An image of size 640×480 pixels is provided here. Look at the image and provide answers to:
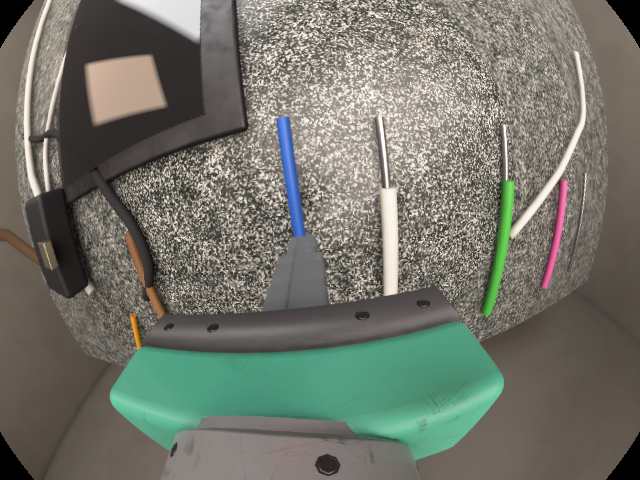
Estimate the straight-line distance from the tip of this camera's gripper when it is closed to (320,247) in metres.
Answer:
0.120

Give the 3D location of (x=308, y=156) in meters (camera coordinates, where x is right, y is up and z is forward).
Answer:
(-0.014, 0.102, 0.263)

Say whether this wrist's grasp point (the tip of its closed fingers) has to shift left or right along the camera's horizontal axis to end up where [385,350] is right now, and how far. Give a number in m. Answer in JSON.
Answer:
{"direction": "right", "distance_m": 0.029}

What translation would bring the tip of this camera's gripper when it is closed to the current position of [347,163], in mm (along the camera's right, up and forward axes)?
(47, 103, 82)

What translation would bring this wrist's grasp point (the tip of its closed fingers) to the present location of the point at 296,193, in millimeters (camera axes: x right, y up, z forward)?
(-16, 64, 79)

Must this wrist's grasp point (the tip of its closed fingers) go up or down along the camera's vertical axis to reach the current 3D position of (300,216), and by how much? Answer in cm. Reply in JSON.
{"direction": "up", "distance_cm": 3.7}

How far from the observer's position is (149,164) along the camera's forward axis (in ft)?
0.822

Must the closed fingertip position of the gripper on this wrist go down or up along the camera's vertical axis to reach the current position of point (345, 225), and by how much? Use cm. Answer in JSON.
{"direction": "up", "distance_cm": 2.7}

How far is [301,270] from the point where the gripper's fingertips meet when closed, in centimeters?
6.1

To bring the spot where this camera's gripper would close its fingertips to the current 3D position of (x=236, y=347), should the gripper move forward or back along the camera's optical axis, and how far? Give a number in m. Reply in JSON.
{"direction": "back", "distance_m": 0.127}

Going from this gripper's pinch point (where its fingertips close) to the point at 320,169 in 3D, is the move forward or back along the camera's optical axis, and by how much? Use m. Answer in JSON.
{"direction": "forward", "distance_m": 0.084}

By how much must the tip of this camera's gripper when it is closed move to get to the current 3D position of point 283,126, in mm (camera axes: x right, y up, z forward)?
(-30, 139, 50)

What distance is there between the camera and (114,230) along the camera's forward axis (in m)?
0.280

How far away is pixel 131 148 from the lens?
0.227m

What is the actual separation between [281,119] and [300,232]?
140 mm

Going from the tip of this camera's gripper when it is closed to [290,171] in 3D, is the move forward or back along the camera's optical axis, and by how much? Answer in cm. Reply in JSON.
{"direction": "forward", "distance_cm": 6.9}

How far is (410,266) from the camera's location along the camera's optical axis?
1.050ft

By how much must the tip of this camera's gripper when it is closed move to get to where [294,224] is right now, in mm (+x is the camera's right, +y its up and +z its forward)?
(-19, 27, 92)
